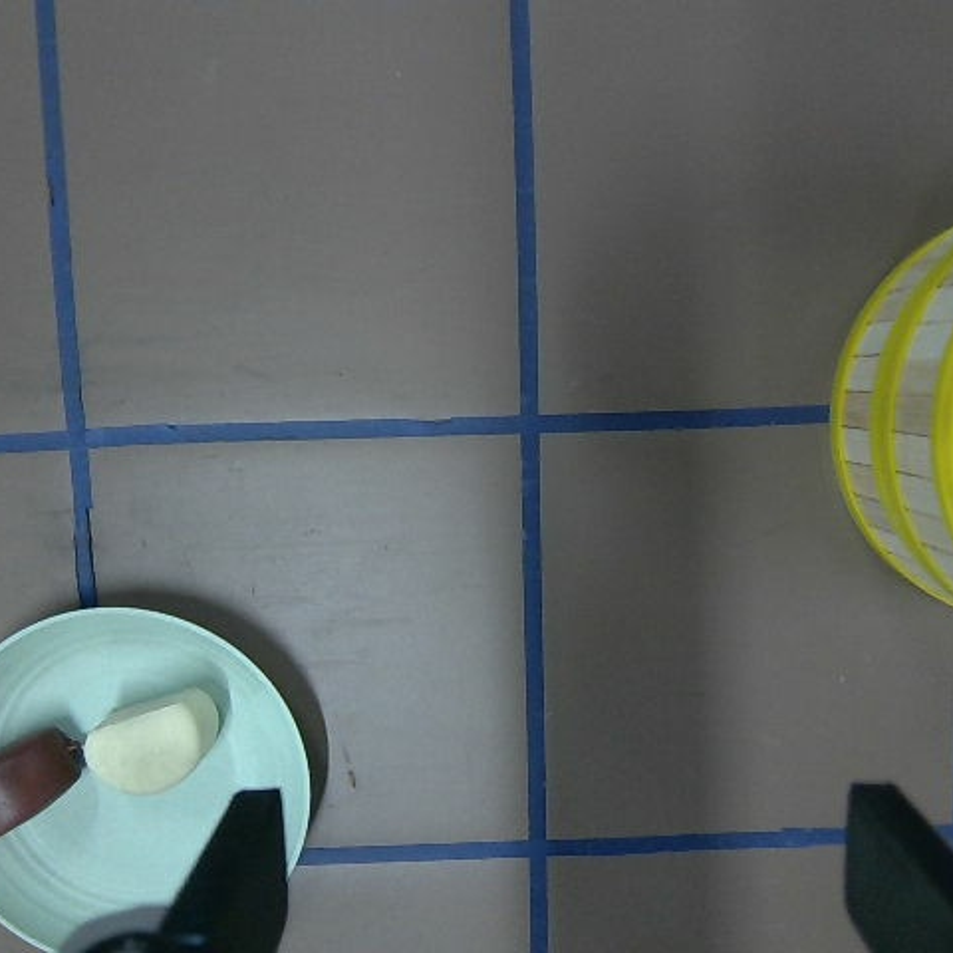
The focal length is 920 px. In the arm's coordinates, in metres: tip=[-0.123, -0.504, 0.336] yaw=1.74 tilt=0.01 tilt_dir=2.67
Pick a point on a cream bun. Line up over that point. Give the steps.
Cream bun: pixel (155, 741)
Spot straight below the gripper: (508, 523)
Error right in the picture ≈ -0.181 m
Error up in the picture ≈ -0.104 m
Picture right, in the arm's axes = (cos(yaw), sin(yaw)) = (cos(1.74), sin(1.74)) = (-0.168, 0.986)
Picture up, in the arm's axes = (-sin(yaw), cos(yaw)) = (-0.986, -0.168)
Move = error right * picture right + error up * picture up = -0.181 * (-0.168, 0.986) + (-0.104) * (-0.986, -0.168) = (0.133, -0.161) m
Target = tip + move = (-0.123, -0.504) + (0.133, -0.161) = (0.010, -0.665) m
Distance to move = sqrt(0.133^2 + (-0.161)^2) = 0.209 m
Lined up before the move (within 0.02 m)? 0.209 >= 0.02, so no
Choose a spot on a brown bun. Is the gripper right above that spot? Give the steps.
Brown bun: pixel (12, 787)
Spot straight below the gripper: (508, 523)
Error right in the picture ≈ -0.255 m
Error up in the picture ≈ -0.127 m
Picture right, in the arm's axes = (cos(yaw), sin(yaw)) = (cos(1.74), sin(1.74)) = (-0.168, 0.986)
Picture up, in the arm's axes = (-sin(yaw), cos(yaw)) = (-0.986, -0.168)
Move = error right * picture right + error up * picture up = -0.255 * (-0.168, 0.986) + (-0.127) * (-0.986, -0.168) = (0.168, -0.230) m
Target = tip + move = (-0.123, -0.504) + (0.168, -0.230) = (0.045, -0.734) m
Distance to move = sqrt(0.168^2 + (-0.230)^2) = 0.285 m
Lined up (within 0.02 m)? 0.285 >= 0.02, so no
